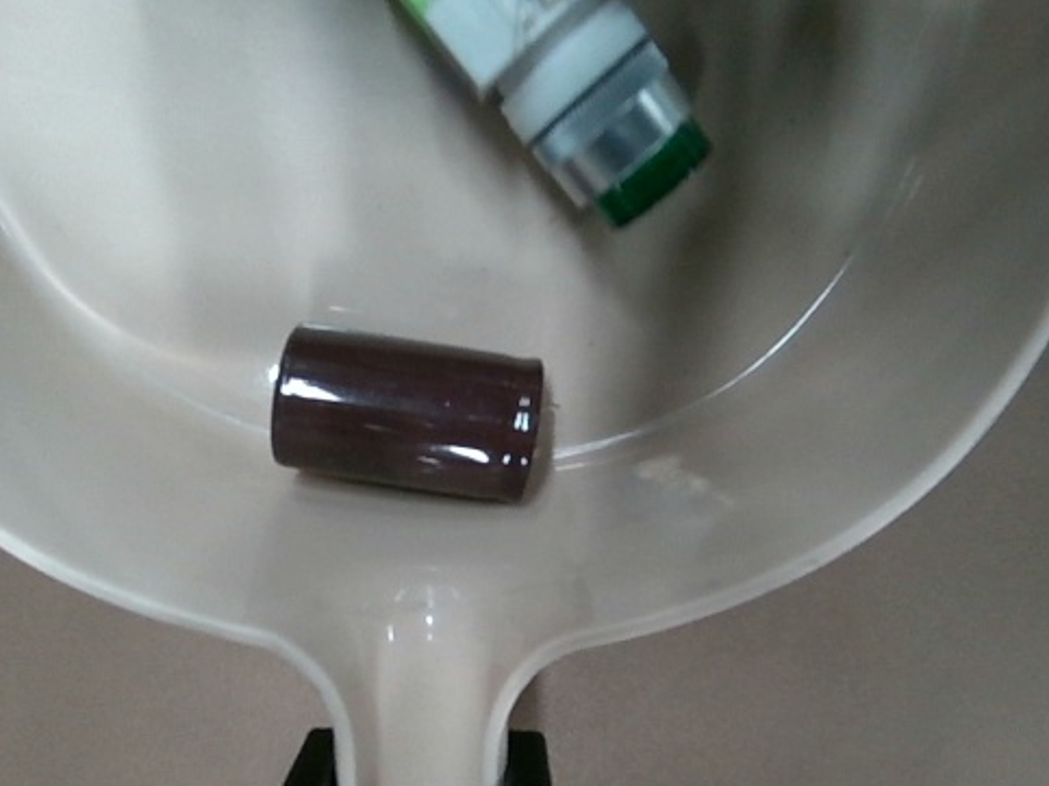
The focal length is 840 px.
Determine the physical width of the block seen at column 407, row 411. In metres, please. About 0.030 metres.
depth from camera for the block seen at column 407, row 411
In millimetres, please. About 162 millimetres.
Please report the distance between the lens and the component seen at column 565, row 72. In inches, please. About 6.1 inches.
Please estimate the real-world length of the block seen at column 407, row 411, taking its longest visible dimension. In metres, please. About 0.052 metres.
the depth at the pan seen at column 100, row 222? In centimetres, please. About 17.1 centimetres.
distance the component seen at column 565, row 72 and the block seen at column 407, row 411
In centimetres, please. About 6.9 centimetres.
